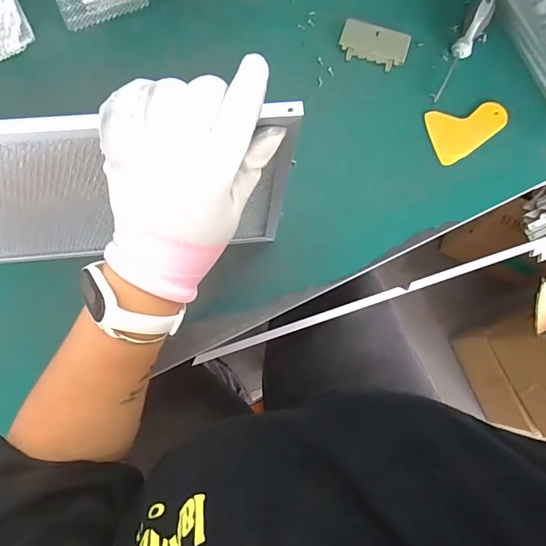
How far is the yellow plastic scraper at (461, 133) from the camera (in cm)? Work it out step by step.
Edge pixels: (427, 133), (508, 119)
Physical span: about 10.2 cm
Span in pixels = sqrt((508 - 427)^2 + (133 - 119)^2) = 82 px
Focal length: about 430 px
Distance = focal length * physical span / span in pixels = 430 * 10.2 / 82 = 53.5 cm
